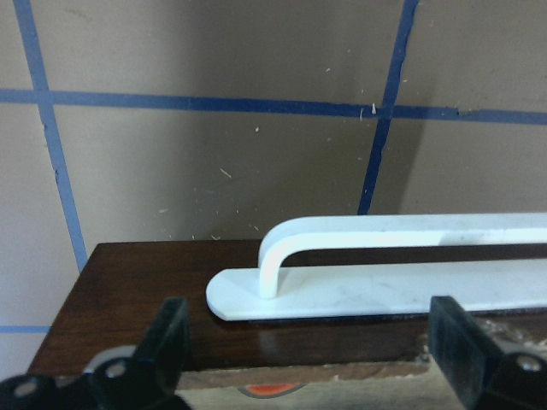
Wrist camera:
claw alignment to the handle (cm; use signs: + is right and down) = +2.8, -2.8
